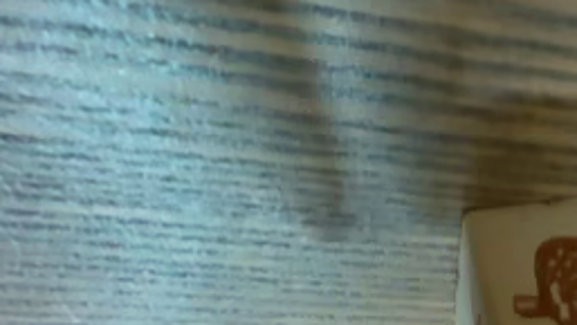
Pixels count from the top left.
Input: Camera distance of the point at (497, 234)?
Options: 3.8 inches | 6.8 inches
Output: 3.8 inches
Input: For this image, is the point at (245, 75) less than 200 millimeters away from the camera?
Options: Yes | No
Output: Yes
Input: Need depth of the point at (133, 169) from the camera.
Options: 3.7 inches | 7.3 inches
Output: 3.7 inches
